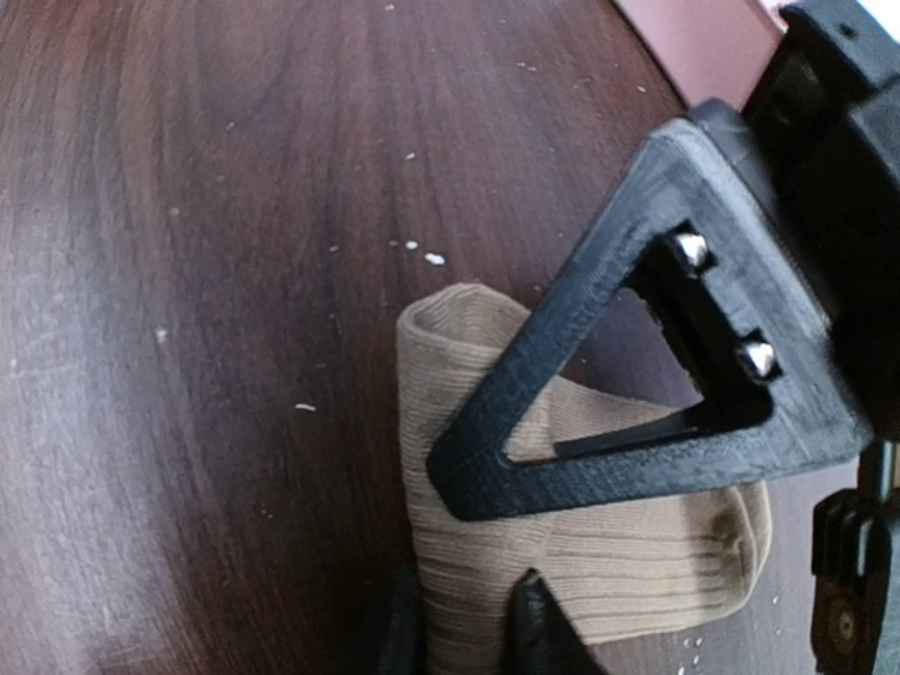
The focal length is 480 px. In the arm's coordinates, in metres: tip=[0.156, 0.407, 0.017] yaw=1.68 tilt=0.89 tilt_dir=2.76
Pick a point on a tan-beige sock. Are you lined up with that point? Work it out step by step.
Tan-beige sock: at (651, 566)
Going straight down, the gripper lands at: (465, 589)
Offset right in the picture ~ 0.073 m
Offset up in the picture ~ -0.006 m (measured parallel to the ground, though from here the point appears above the landing spot)
Picture right, in the arm's axes = (cos(yaw), sin(yaw)) = (cos(1.68), sin(1.68)) = (-0.109, 0.994)
Picture up, in the arm's axes = (-sin(yaw), cos(yaw)) = (-0.994, -0.109)
Move = offset right * picture right + offset up * picture up = 0.073 * (-0.109, 0.994) + (-0.006) * (-0.994, -0.109) = (-0.002, 0.073) m
Target = tip + move = (0.156, 0.407) + (-0.002, 0.073) = (0.154, 0.480) m
Length of the move = sqrt((-0.002)**2 + 0.073**2) = 0.073 m
Lined up (within 0.02 m)? 0.073 >= 0.02, so no
